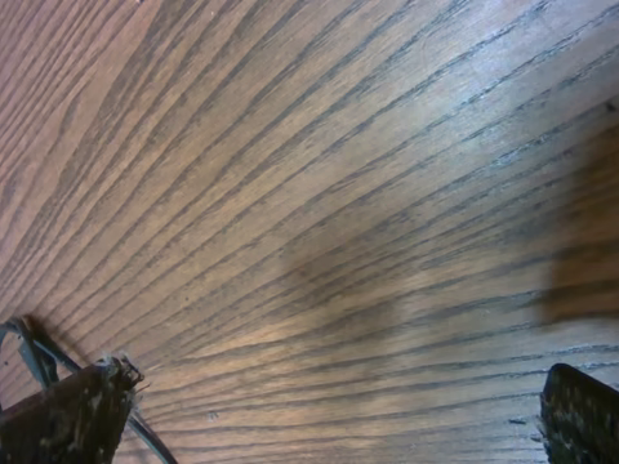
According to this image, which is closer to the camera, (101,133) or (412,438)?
(412,438)

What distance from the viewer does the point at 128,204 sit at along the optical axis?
0.182m

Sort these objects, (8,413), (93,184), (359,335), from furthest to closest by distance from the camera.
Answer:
1. (93,184)
2. (359,335)
3. (8,413)

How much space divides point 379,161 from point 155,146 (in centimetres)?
9.2

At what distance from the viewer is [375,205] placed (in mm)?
123

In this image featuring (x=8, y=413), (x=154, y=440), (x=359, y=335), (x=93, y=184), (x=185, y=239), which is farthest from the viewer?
(x=154, y=440)

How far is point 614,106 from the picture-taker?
0.086 meters

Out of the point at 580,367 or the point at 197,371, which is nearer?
the point at 580,367

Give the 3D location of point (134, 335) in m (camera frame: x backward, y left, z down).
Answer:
(-0.207, 0.083, 0.050)

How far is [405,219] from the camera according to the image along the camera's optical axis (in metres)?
0.119

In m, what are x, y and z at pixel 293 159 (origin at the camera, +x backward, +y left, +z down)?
(-0.134, 0.005, -0.023)

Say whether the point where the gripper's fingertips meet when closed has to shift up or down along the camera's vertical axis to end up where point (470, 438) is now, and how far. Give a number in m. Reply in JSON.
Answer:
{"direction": "down", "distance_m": 0.031}

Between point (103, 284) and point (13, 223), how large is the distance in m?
0.073

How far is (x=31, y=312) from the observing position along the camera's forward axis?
0.255 meters

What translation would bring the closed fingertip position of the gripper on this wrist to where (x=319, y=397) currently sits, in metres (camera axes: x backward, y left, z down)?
(-0.061, 0.003, 0.027)

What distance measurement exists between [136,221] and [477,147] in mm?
141

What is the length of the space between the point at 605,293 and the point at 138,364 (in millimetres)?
200

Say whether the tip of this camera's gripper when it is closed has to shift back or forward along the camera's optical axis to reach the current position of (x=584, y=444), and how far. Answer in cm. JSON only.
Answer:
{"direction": "back", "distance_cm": 1.8}

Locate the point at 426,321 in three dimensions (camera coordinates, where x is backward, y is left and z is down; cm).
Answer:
(-12.4, -3.6, 2.7)

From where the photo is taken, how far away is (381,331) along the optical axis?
0.439 ft

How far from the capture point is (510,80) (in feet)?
0.315

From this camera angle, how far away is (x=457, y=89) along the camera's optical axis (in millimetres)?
103

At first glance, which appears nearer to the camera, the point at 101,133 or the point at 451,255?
the point at 451,255

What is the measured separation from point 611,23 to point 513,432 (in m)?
0.110

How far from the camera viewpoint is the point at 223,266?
16.3 cm

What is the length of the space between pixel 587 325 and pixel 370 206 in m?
0.065

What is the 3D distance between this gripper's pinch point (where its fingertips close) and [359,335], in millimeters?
45
